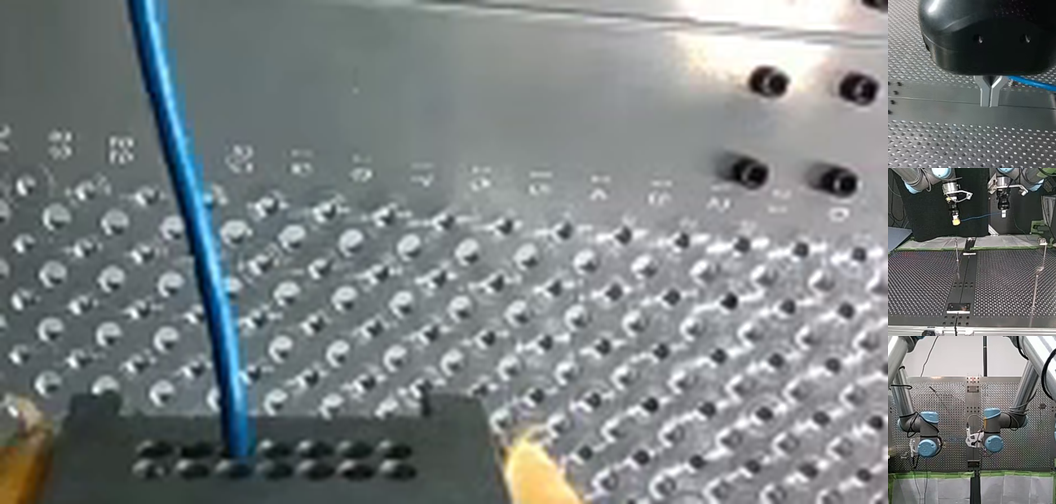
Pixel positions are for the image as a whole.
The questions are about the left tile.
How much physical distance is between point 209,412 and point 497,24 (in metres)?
0.164

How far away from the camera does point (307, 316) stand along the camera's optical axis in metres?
0.454

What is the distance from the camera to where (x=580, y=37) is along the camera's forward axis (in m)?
0.441

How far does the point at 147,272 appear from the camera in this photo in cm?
44.1

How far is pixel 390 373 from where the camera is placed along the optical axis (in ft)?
1.521

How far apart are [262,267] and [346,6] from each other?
0.091m

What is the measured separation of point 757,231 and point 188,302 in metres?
0.194

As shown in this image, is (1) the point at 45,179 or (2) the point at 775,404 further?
(2) the point at 775,404

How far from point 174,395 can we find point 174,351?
0.054 feet

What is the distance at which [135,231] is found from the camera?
1.434 ft

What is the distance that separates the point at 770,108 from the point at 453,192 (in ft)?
0.347

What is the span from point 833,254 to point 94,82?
0.833 ft

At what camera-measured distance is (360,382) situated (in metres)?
0.464

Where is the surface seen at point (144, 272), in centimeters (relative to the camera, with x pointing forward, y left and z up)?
(44.1, 10.1, -0.6)

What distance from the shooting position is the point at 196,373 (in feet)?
1.494

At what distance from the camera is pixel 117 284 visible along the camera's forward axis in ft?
1.454

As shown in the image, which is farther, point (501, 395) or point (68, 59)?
point (501, 395)

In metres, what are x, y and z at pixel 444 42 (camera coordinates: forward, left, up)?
(0.435, 0.000, 0.067)

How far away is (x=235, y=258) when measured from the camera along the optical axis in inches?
17.51

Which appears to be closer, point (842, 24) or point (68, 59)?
point (68, 59)

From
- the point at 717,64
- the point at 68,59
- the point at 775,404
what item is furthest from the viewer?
the point at 775,404

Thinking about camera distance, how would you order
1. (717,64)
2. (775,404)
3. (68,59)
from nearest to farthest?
(68,59) → (717,64) → (775,404)

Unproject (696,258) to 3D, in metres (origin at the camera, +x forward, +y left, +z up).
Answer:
(0.468, -0.084, -0.003)
